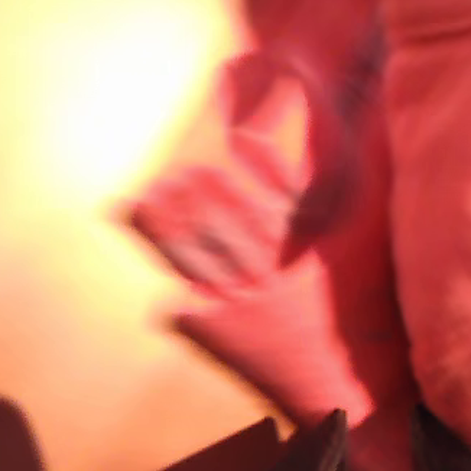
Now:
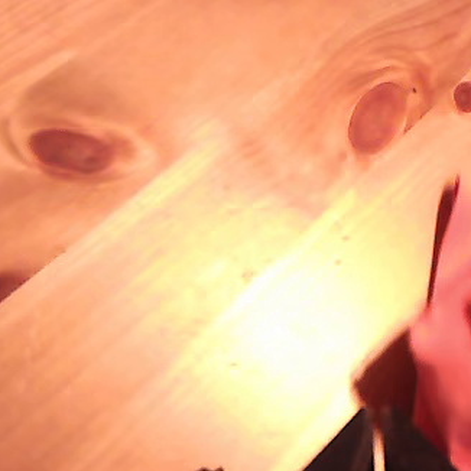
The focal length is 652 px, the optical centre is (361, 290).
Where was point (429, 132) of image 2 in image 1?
out of view
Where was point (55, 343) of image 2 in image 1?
out of view
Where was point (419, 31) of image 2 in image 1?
out of view
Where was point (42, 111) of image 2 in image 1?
out of view
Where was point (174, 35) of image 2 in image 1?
out of view
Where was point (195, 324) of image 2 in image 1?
out of view
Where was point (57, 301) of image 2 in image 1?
out of view
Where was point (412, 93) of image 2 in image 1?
out of view
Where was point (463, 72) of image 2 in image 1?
out of view
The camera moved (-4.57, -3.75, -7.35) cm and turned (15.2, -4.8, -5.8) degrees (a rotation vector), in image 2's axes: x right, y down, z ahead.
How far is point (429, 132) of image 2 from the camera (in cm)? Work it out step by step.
Same point in image 1: out of view, so can't triangulate
Depth: about 25.8 cm
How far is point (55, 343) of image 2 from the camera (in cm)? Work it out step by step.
Same point in image 1: out of view, so can't triangulate
Depth: about 19.6 cm
